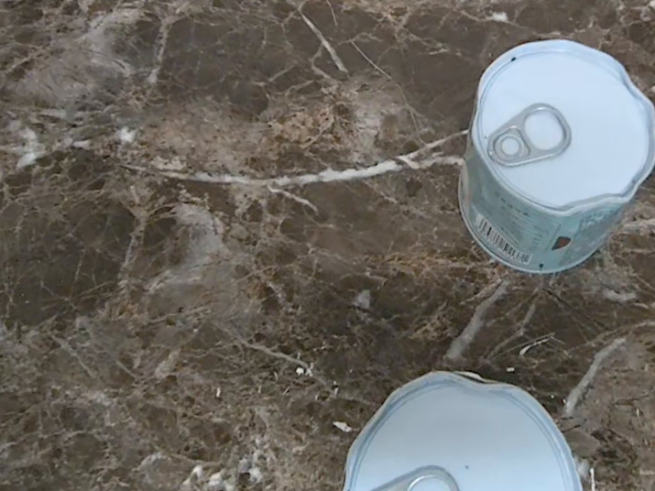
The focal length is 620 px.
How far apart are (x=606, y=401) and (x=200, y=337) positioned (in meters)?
0.174

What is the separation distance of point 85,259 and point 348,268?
11.5 centimetres

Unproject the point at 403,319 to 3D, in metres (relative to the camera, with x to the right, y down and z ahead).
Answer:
(0.035, 0.030, 0.271)

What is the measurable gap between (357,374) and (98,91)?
0.185 m

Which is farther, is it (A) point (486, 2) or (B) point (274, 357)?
(A) point (486, 2)

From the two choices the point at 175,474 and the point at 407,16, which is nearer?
the point at 175,474

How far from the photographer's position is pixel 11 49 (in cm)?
34.6

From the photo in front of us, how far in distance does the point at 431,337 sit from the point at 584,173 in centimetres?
9.4

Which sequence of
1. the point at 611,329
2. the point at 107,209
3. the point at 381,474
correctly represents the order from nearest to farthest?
the point at 381,474, the point at 611,329, the point at 107,209

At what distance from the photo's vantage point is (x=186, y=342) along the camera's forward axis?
28.1 centimetres

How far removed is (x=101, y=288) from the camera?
0.966 feet

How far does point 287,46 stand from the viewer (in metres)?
0.328

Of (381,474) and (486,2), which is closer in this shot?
(381,474)

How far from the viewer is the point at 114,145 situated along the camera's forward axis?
12.56 inches

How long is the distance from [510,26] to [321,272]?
162mm

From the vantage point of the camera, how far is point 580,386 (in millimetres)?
250

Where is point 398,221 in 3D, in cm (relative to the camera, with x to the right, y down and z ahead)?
(3.5, -1.1, 28.7)

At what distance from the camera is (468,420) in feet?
0.639

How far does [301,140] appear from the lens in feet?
1.008

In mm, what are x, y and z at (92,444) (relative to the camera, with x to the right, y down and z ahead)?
(-88, 72, 272)

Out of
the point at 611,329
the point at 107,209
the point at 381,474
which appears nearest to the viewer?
the point at 381,474

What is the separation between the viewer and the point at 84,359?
28.5 cm

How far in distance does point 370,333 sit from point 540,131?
109mm
